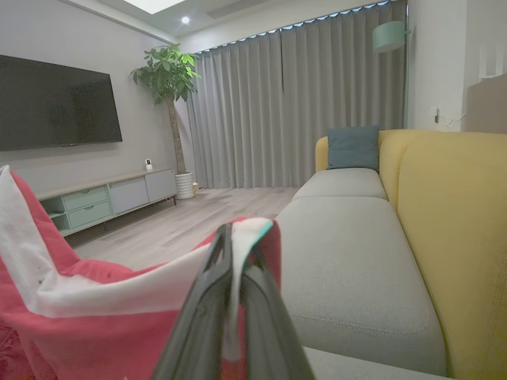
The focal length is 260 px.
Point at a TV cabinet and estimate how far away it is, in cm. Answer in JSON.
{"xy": [115, 197], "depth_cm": 257.6}
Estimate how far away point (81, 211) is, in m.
2.270
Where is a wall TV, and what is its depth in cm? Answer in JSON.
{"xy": [47, 106], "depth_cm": 222.6}
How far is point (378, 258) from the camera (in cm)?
76.6
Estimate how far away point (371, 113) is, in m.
3.201
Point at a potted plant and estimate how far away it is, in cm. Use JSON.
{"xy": [168, 79], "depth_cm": 325.9}
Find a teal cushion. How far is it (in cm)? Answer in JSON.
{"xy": [353, 148], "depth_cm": 248.5}
